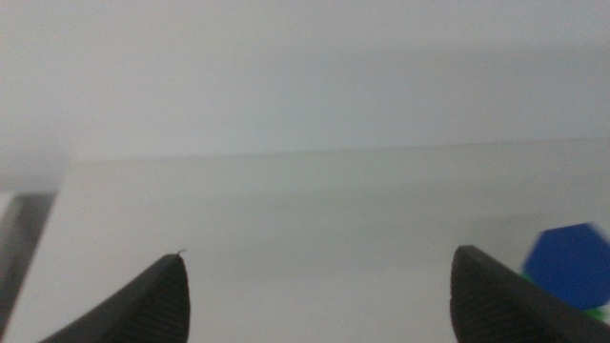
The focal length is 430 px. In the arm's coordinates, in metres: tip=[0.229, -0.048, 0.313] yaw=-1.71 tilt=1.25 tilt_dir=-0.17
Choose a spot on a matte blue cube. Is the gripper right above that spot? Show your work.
Matte blue cube: pixel (566, 267)
Where the gripper would land: below the image
Gap right in the image ~ 0.211 m
Gap up in the image ~ 0.133 m
Image right, in the arm's axes = (cos(yaw), sin(yaw)) = (cos(-1.71), sin(-1.71)) = (-0.139, -0.990)
Image up, in the arm's axes = (-sin(yaw), cos(yaw)) = (0.990, -0.139)
Move = gap right * image right + gap up * image up = 0.211 * (-0.139, -0.990) + 0.133 * (0.990, -0.139) = (0.102, -0.227) m
New position = tip + move = (0.229, -0.048) + (0.102, -0.227) = (0.331, -0.275) m
Distance to move = sqrt(0.102**2 + (-0.227)**2) = 0.249 m
Lined up (within 0.02 m)? 0.249 >= 0.02, so no
